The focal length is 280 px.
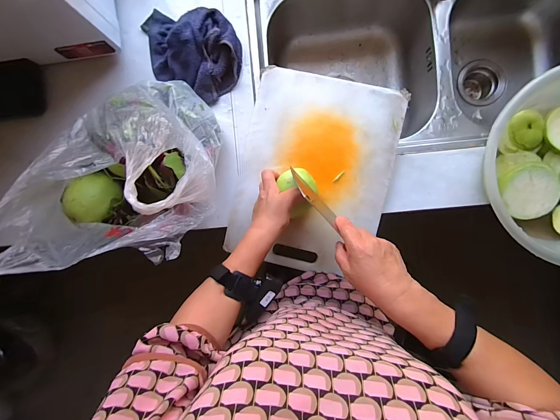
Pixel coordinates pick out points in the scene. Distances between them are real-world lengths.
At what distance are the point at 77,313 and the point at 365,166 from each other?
155.9 centimetres

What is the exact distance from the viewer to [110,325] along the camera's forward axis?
5.043 ft

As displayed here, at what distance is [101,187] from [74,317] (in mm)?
1265

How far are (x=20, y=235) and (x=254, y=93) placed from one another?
16.90 inches

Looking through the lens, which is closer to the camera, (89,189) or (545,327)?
(89,189)

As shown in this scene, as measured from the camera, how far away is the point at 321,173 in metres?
0.522

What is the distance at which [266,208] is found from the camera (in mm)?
435

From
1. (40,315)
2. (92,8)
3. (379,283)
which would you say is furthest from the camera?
(40,315)

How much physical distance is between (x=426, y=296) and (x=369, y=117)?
33.0 cm

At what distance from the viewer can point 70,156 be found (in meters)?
0.412

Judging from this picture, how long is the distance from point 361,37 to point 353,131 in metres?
0.341

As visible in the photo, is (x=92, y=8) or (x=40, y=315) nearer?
(x=92, y=8)

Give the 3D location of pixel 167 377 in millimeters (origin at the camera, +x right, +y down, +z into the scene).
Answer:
(-112, 168, 281)

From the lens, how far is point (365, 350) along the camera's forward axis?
0.291 meters

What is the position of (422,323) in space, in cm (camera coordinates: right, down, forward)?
(16.7, 13.2, 32.8)

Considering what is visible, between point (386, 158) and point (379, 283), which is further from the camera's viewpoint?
point (386, 158)

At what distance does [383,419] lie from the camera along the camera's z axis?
0.224 meters

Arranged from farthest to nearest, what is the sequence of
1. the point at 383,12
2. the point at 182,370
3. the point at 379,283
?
the point at 383,12 > the point at 379,283 > the point at 182,370

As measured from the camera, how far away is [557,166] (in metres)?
0.476

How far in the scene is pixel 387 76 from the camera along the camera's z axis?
708mm

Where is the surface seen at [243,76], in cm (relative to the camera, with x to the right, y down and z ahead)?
(-7.1, -26.1, 54.9)

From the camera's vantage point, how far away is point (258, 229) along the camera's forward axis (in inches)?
16.52

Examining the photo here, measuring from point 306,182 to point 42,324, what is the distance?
1.459 meters
